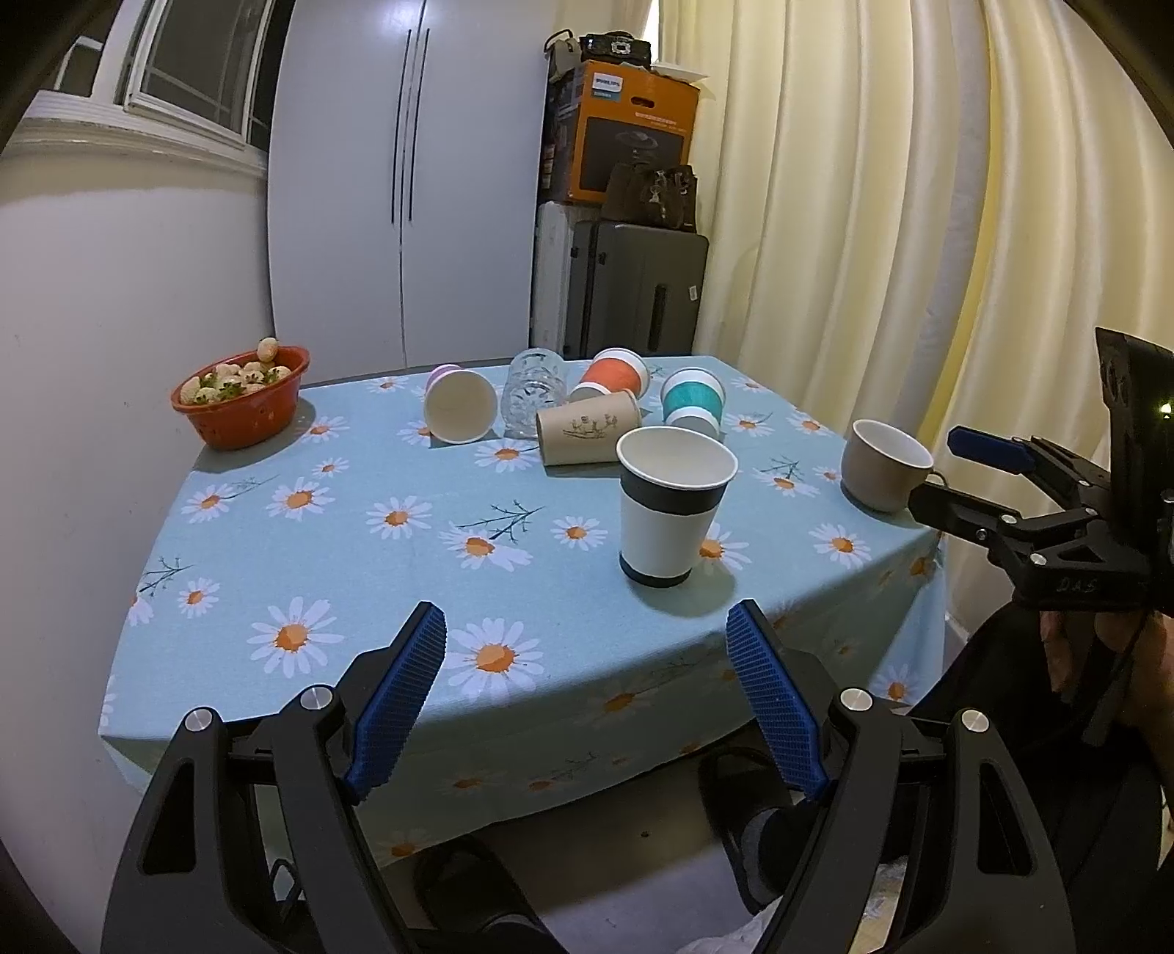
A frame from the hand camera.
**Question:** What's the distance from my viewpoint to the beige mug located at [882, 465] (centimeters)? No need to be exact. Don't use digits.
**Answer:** Thirty-seven centimetres

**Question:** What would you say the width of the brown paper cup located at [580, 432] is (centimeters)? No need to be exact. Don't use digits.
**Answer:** Six centimetres

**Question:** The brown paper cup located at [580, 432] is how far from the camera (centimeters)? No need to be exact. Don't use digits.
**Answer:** Thirty-nine centimetres

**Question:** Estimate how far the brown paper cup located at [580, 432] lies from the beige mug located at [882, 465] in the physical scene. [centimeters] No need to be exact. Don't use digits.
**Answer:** Twenty-nine centimetres

